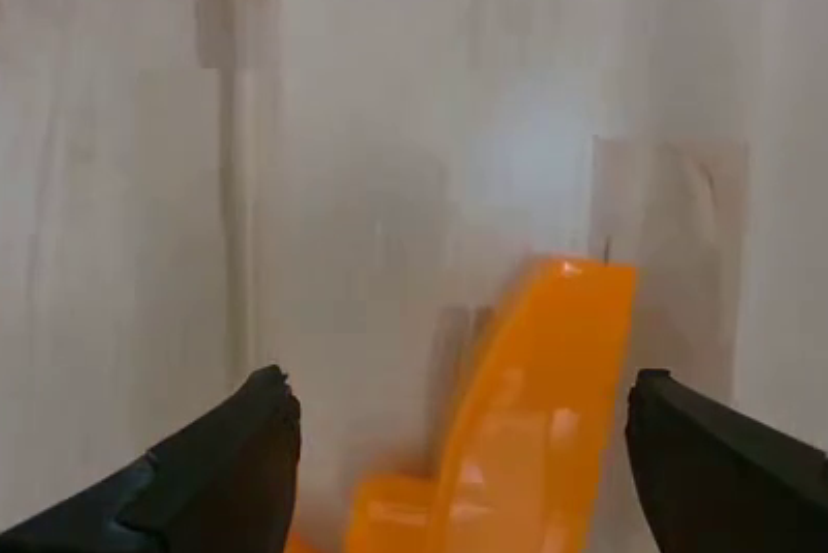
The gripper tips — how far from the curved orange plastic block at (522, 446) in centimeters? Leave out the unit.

6

